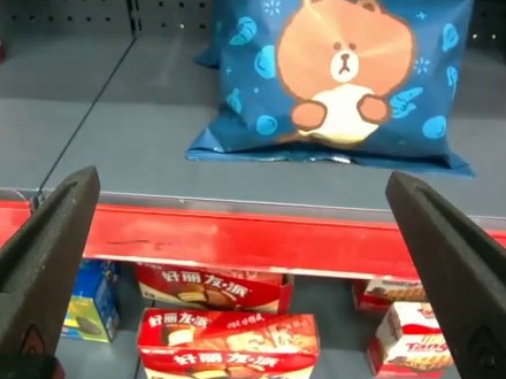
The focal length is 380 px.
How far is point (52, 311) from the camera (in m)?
0.085
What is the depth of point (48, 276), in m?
0.084
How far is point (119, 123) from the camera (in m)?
0.329
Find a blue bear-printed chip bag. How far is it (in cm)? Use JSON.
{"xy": [342, 53], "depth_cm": 24.3}
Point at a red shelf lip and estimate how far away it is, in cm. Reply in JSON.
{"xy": [178, 237], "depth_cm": 26.3}
